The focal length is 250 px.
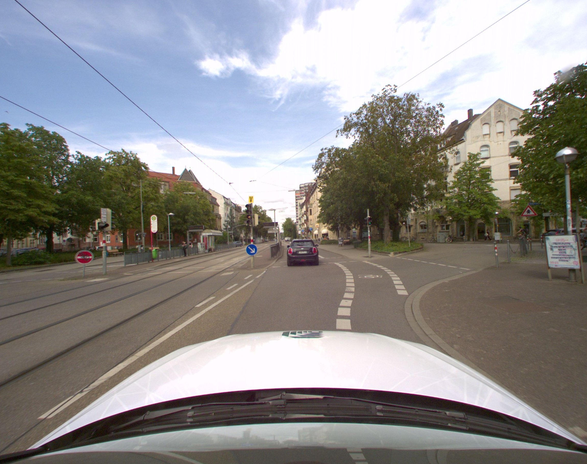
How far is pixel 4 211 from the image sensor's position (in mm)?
21718

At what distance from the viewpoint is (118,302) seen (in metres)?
6.74

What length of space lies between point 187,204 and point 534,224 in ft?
183

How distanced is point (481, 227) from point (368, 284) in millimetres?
44552

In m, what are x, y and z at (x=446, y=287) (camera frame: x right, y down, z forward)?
(4.29, 1.55, 6.86)

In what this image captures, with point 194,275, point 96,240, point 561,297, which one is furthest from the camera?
point 96,240

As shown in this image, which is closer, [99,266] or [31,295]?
[31,295]

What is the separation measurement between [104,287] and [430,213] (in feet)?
160

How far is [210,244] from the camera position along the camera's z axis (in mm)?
35519

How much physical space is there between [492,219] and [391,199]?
21.2 m

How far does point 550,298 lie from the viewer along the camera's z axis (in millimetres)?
5055

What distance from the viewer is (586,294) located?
5.13 metres

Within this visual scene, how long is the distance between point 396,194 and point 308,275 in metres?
16.0

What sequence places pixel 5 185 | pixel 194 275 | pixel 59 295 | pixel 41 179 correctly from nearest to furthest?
pixel 59 295 < pixel 194 275 < pixel 5 185 < pixel 41 179

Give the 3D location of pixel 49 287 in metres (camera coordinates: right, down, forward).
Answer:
(-9.52, 2.13, 9.91)

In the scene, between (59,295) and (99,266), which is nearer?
(59,295)

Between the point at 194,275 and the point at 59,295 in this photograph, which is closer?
the point at 59,295

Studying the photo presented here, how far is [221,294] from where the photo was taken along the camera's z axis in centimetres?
686

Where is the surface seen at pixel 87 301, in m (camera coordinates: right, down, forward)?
(-5.72, 1.91, 7.02)

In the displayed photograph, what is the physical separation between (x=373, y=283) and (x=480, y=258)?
962cm

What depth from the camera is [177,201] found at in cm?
4886

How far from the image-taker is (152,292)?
25.9 feet

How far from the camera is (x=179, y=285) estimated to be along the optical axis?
29.5ft
